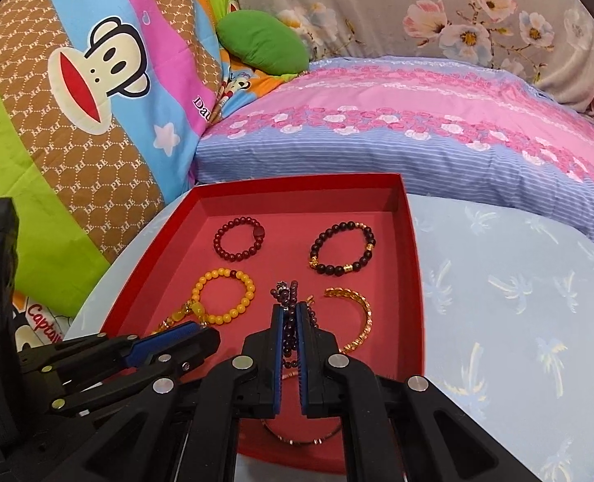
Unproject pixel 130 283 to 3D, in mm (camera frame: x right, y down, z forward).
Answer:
(-154, 39, 199)

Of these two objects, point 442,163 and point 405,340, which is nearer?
point 405,340

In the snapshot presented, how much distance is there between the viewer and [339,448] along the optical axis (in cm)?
12.0

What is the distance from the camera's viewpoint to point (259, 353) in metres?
0.084

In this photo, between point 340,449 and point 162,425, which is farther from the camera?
point 340,449

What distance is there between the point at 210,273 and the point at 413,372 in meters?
0.201

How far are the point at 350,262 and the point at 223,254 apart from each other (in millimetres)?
129

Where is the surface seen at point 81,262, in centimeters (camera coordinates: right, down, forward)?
(-29.8, 2.7, 26.0)

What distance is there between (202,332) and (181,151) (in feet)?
1.236

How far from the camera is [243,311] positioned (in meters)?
0.208

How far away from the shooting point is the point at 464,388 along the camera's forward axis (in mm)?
126

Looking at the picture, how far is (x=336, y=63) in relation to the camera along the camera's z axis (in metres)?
0.791

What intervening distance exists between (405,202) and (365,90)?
0.424 m

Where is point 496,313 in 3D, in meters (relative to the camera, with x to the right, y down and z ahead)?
(0.162, 0.057, 0.155)

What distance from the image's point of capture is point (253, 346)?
0.088 m

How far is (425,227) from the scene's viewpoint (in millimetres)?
236

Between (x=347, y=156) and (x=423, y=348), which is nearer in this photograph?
(x=423, y=348)

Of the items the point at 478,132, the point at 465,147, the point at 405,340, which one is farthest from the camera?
the point at 478,132

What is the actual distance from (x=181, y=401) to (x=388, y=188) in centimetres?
24.3

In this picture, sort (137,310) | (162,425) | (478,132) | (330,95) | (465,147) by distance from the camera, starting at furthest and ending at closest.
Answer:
(330,95), (478,132), (465,147), (137,310), (162,425)

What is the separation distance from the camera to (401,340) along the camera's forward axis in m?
0.162

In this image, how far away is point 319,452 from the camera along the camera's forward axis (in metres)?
0.120

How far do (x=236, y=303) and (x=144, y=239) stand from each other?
20.2 cm
